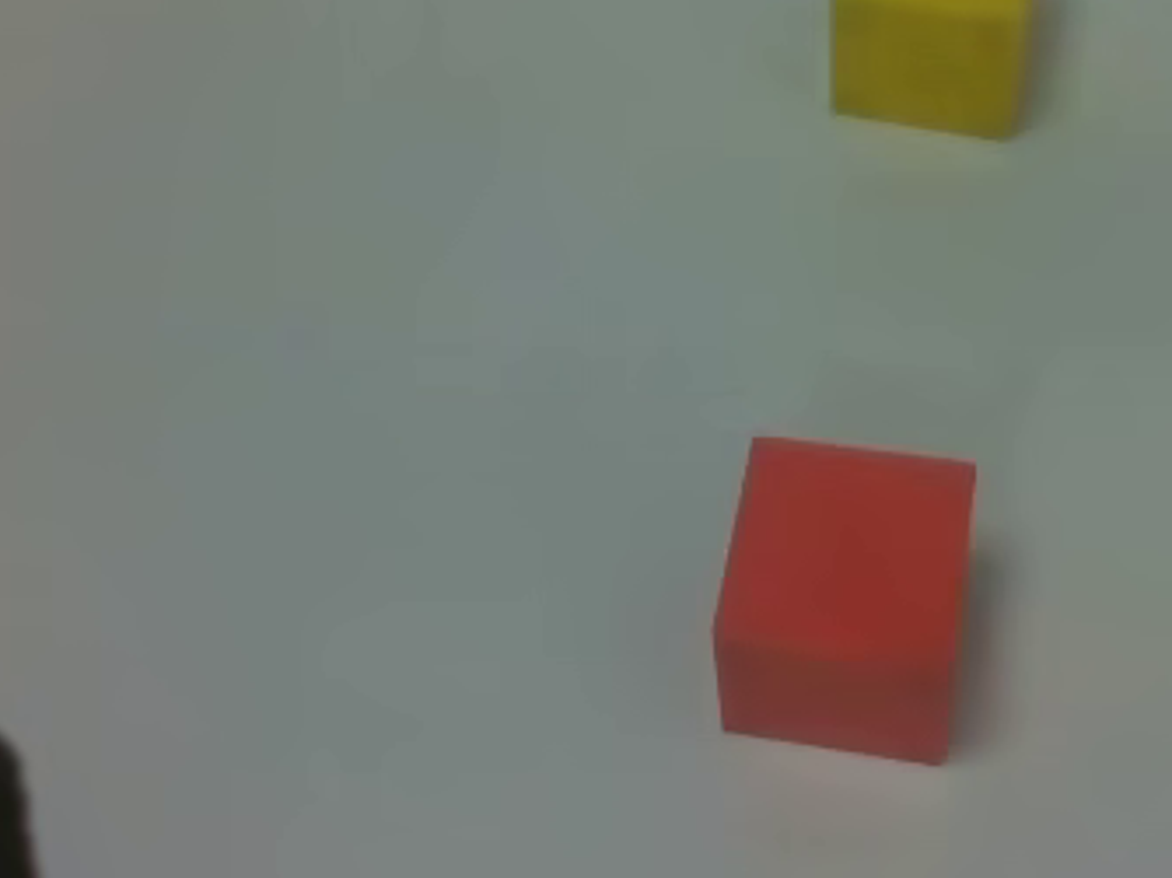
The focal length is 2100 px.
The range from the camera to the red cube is 35.7 cm.
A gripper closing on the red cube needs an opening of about 4.1 cm.
